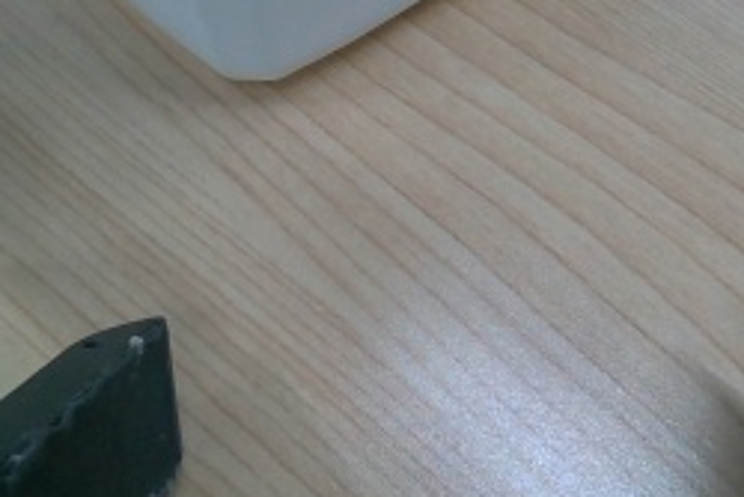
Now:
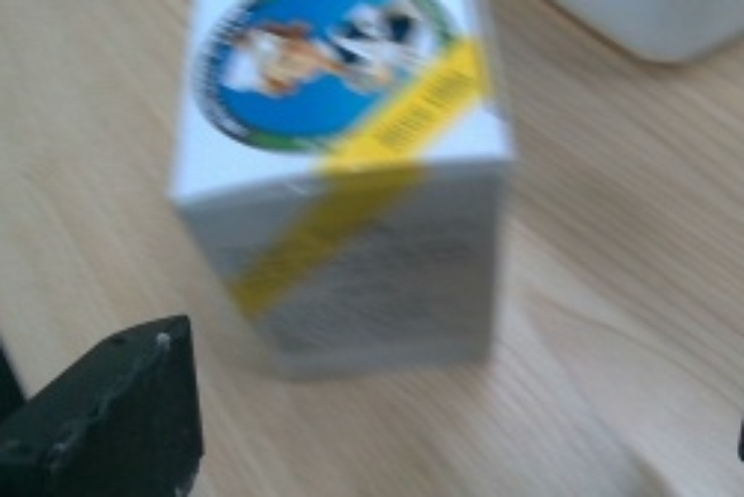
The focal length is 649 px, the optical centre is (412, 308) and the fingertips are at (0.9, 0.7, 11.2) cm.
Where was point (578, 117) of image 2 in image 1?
[145, 161]
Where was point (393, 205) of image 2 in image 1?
out of view
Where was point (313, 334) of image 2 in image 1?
out of view
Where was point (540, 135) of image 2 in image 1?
[88, 190]
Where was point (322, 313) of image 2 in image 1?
out of view
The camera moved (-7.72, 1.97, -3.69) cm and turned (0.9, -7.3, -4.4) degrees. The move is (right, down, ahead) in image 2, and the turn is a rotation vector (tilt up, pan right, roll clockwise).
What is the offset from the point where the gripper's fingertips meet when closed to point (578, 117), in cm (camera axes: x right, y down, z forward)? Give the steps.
Match in image 1: (145, 161)
Lens distortion: small
Without the rotation = (145, 161) rotated by (-0.9, 7.3, 4.4) degrees = (249, 161)
Parallax in x = 249 - 578 = -329 px
Pixels from centre = 249 - 412 = -163 px
Depth = (focal length * move right - pixels from centre * move ahead) / parallax = (649 * (-7.72) - (-163) * (-3.69)) / (-329) = (-5010.28 - 601.47) / (-329) = -5611.75 / (-329) = 17.1 cm
Right of the camera = (x - centre x) * depth / focal length = (578 - 412) * 17.1 / 649 = 4.4 cm
Down from the camera = (y - centre y) * depth / focal length = (117 - 308) * 17.1 / 649 = -5.0 cm
Offset = (right, down, depth) - fingertips = (4.4, -5.0, 17.1) - (0.9, 0.7, 11.2) = (3.5, -5.7, 5.9) cm
Between the fingers? no
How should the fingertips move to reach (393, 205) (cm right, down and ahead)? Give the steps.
Match in image 1: out of view, so can't triangulate
Estimated depth: about 9.5 cm
Right of the camera = (x - centre x) * depth / focal length = (393 - 412) * 9.5 / 649 = -0.3 cm
Down from the camera = (y - centre y) * depth / focal length = (205 - 308) * 9.5 / 649 = -1.5 cm
Offset = (right, down, depth) - fingertips = (-0.3, -1.5, 9.5) - (0.9, 0.7, 11.2) = (-1.2, -2.2, -1.7) cm
Between the fingers? no
